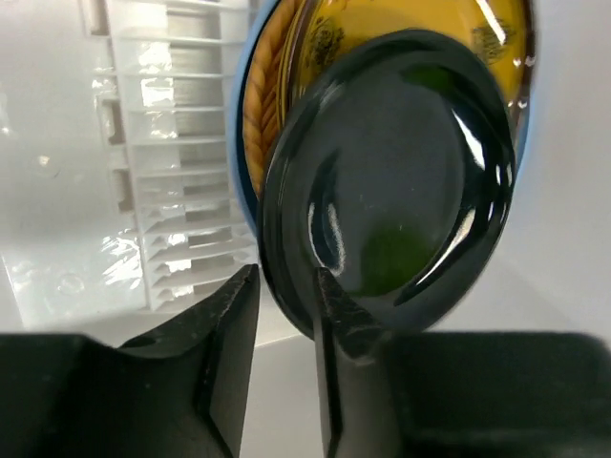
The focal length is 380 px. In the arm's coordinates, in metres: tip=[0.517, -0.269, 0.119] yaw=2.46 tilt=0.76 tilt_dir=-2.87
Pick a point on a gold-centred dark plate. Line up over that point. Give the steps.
Gold-centred dark plate: at (382, 19)
Going straight down, the gripper lands at: (275, 267)
Error right in the image: about 0.063 m
Error up in the image: about 0.104 m
Image right, in the arm's axes = (cos(yaw), sin(yaw)) = (cos(2.46), sin(2.46)) = (-0.777, 0.630)
Image up, in the arm's axes = (-sin(yaw), cos(yaw)) = (-0.630, -0.777)
Move = error right * image right + error up * image up = 0.063 * (-0.777, 0.630) + 0.104 * (-0.630, -0.777) = (-0.114, -0.041) m
New position = tip + move = (0.517, -0.269) + (-0.114, -0.041) = (0.403, -0.310) m
Distance to move = sqrt((-0.114)^2 + (-0.041)^2) = 0.121 m
Already lined up (within 0.02 m)? 0.121 >= 0.02, so no
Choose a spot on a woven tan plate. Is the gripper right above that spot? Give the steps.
Woven tan plate: at (259, 114)
Going straight down, the gripper lands at: (275, 267)
Error right in the image: about 0.005 m, ignoring height (the point only appears left of the landing spot because of the viewpoint)
Error up in the image: about 0.061 m
Image right, in the arm's axes = (cos(yaw), sin(yaw)) = (cos(2.46), sin(2.46)) = (-0.777, 0.630)
Image up, in the arm's axes = (-sin(yaw), cos(yaw)) = (-0.630, -0.777)
Move = error right * image right + error up * image up = 0.005 * (-0.777, 0.630) + 0.061 * (-0.630, -0.777) = (-0.042, -0.044) m
New position = tip + move = (0.517, -0.269) + (-0.042, -0.044) = (0.475, -0.313) m
Distance to move = sqrt((-0.042)^2 + (-0.044)^2) = 0.061 m
Lined up (within 0.02 m)? 0.061 >= 0.02, so no
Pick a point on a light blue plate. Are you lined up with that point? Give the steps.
Light blue plate: at (241, 143)
Going straight down, the gripper lands at: (275, 267)
Error right in the image: about -0.001 m
Error up in the image: about 0.049 m
Image right, in the arm's axes = (cos(yaw), sin(yaw)) = (cos(2.46), sin(2.46)) = (-0.777, 0.630)
Image up, in the arm's axes = (-sin(yaw), cos(yaw)) = (-0.630, -0.777)
Move = error right * image right + error up * image up = -0.001 * (-0.777, 0.630) + 0.049 * (-0.630, -0.777) = (-0.030, -0.039) m
New position = tip + move = (0.517, -0.269) + (-0.030, -0.039) = (0.487, -0.308) m
Distance to move = sqrt((-0.030)^2 + (-0.039)^2) = 0.049 m
Lined up (within 0.02 m)? 0.049 >= 0.02, so no
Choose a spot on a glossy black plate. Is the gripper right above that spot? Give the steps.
Glossy black plate: at (401, 182)
Going straight down, the gripper lands at: (275, 267)
Error right in the image: about 0.071 m
Error up in the image: about 0.030 m
Image right, in the arm's axes = (cos(yaw), sin(yaw)) = (cos(2.46), sin(2.46)) = (-0.777, 0.630)
Image up, in the arm's axes = (-sin(yaw), cos(yaw)) = (-0.630, -0.777)
Move = error right * image right + error up * image up = 0.071 * (-0.777, 0.630) + 0.030 * (-0.630, -0.777) = (-0.074, 0.021) m
New position = tip + move = (0.517, -0.269) + (-0.074, 0.021) = (0.443, -0.248) m
Distance to move = sqrt((-0.074)^2 + 0.021^2) = 0.077 m
Lined up (within 0.02 m)? 0.077 >= 0.02, so no
